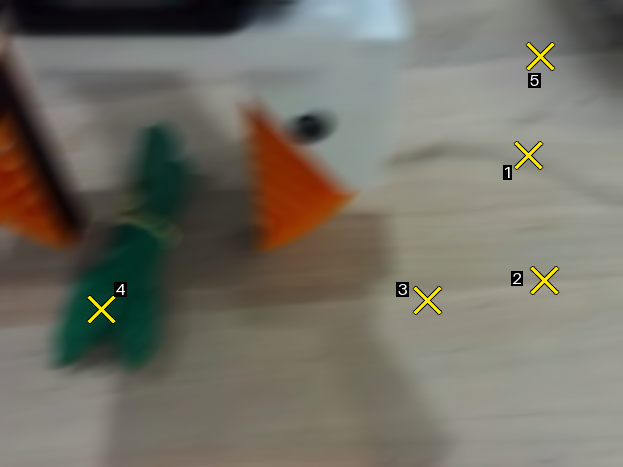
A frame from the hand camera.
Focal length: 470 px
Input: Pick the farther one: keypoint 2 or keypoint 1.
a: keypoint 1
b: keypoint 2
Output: a
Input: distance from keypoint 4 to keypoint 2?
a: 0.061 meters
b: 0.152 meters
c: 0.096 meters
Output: b
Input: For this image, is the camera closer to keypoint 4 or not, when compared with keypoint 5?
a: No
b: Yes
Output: b
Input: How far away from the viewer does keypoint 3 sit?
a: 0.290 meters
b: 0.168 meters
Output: b
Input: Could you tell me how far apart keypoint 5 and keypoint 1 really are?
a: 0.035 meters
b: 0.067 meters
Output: b
